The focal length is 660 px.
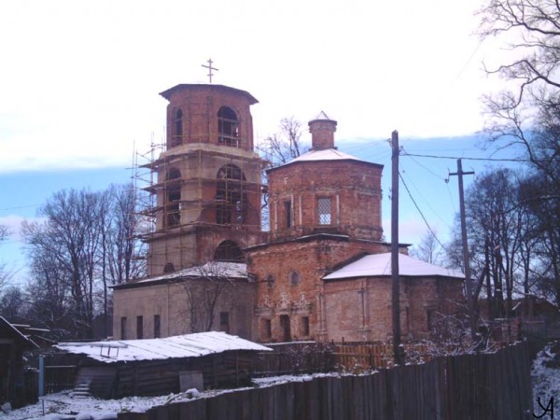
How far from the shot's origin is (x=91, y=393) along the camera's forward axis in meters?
21.7

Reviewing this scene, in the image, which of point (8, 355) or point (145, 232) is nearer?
point (8, 355)

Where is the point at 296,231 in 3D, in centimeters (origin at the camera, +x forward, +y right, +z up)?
(3447, 85, -109)

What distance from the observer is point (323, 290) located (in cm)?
3159

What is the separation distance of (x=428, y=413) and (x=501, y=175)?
117 feet

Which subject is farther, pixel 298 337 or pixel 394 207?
pixel 298 337

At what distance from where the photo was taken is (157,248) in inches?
1657

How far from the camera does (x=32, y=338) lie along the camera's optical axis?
21.5 metres

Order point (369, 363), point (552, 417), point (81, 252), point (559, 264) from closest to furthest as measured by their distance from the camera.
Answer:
1. point (552, 417)
2. point (369, 363)
3. point (559, 264)
4. point (81, 252)

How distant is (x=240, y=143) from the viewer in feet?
139

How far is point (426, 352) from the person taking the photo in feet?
68.1

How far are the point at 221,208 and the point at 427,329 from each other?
16002mm

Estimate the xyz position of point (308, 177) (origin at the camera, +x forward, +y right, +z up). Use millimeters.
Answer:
(34469, 1481, 1675)

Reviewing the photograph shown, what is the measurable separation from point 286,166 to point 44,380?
1616 cm

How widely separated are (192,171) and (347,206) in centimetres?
1108

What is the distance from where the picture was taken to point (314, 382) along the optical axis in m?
6.33

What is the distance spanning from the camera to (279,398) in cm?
595

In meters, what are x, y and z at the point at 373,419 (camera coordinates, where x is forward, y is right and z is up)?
(7.12, 1.01, -2.25)

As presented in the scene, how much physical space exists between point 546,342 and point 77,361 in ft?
63.8

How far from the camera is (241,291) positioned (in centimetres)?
3622

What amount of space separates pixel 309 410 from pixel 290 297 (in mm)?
27151

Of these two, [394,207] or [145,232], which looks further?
[145,232]

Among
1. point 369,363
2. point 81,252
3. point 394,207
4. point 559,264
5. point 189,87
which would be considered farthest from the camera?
point 81,252
